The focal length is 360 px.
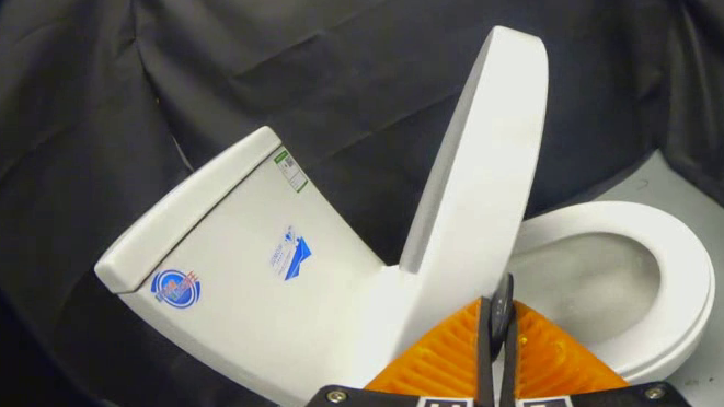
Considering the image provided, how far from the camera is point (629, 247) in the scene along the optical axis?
1.259ft

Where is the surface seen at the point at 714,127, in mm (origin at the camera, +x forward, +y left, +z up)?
(676, -1051, 241)

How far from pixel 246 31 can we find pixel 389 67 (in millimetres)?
516

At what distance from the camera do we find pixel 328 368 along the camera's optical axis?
0.387 metres

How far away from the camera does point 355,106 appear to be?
1.104 m

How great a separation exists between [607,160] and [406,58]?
0.843 metres

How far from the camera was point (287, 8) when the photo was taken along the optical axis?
1.002 m

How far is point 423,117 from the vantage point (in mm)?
1088

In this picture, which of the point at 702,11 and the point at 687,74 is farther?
the point at 687,74

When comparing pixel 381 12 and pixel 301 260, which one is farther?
pixel 381 12

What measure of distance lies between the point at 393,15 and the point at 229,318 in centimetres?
103.6

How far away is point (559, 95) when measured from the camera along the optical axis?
3.263ft

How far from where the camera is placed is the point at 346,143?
115.9 cm

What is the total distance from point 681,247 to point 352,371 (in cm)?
43.1

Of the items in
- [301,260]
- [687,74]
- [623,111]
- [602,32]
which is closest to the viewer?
[301,260]

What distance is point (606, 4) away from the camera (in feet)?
2.715

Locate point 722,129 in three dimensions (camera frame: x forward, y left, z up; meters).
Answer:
(0.651, -1.060, 0.228)

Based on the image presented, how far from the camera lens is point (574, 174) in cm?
110.9

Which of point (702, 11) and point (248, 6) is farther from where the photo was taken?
point (248, 6)

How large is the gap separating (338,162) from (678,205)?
1124mm

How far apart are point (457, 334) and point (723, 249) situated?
0.963 m

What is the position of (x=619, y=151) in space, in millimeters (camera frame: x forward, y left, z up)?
(1063, -936, 205)

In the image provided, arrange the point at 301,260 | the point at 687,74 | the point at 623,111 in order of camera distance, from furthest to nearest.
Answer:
the point at 623,111, the point at 687,74, the point at 301,260
